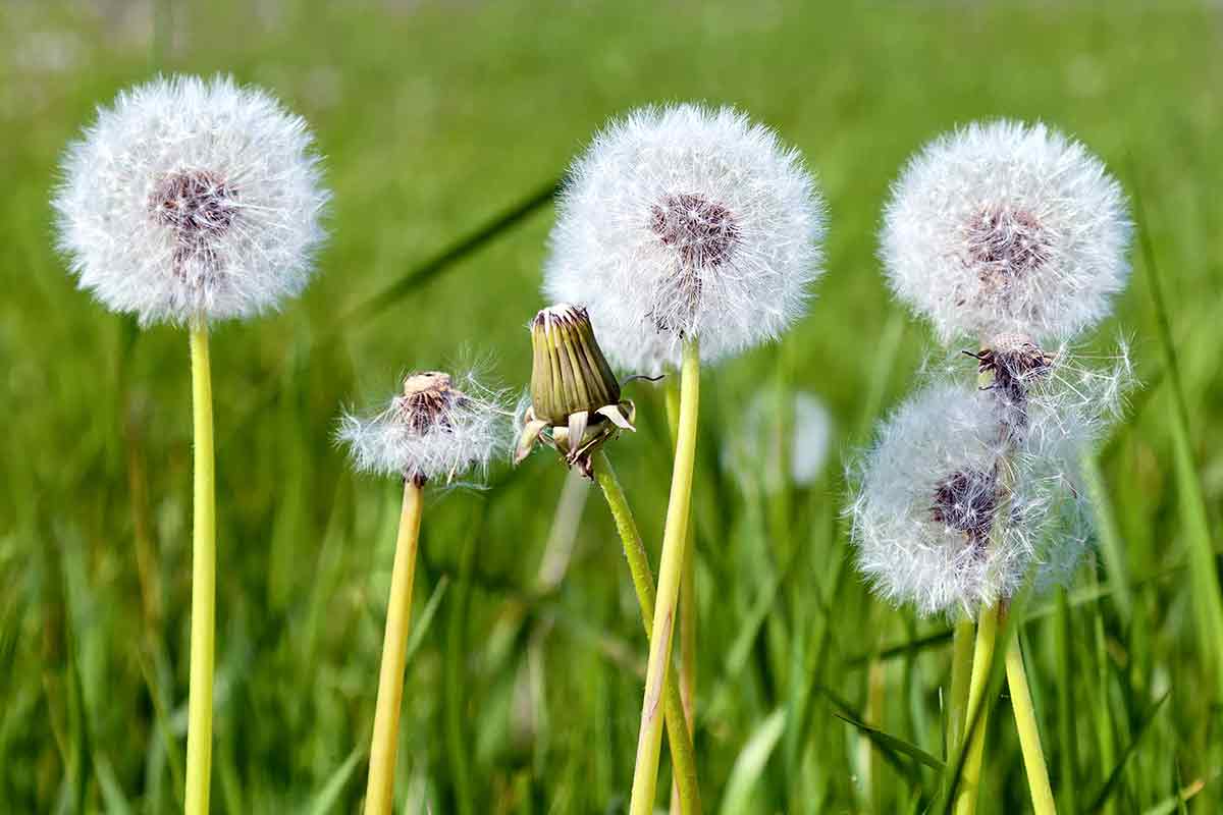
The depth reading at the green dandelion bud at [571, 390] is 333 millimeters.
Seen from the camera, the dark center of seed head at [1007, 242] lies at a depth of 361 millimeters.
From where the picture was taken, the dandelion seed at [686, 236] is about 351 millimeters away.
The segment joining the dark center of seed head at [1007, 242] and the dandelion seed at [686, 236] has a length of 56 millimeters.
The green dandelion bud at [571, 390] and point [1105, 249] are 100 millimeters apart.
